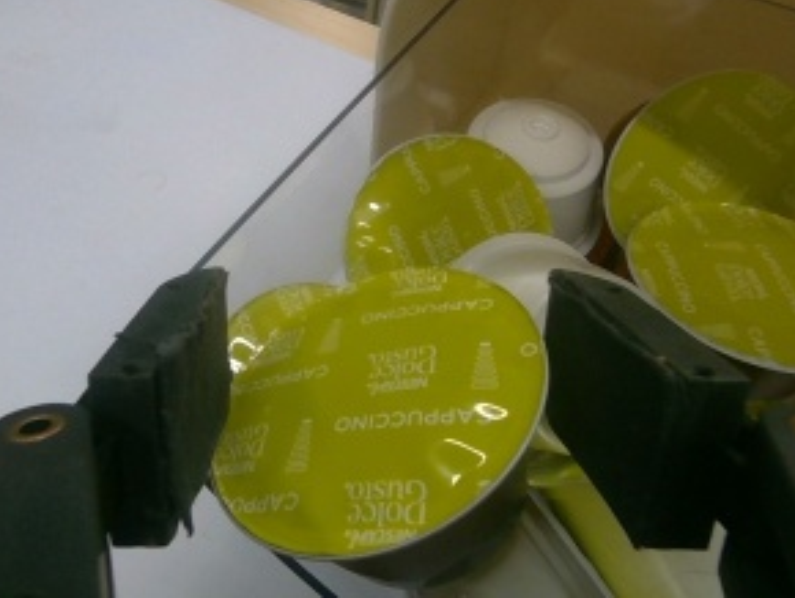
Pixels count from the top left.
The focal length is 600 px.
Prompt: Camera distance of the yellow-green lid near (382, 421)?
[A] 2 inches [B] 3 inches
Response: [B] 3 inches

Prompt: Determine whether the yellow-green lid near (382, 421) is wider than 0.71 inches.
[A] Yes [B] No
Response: [A] Yes

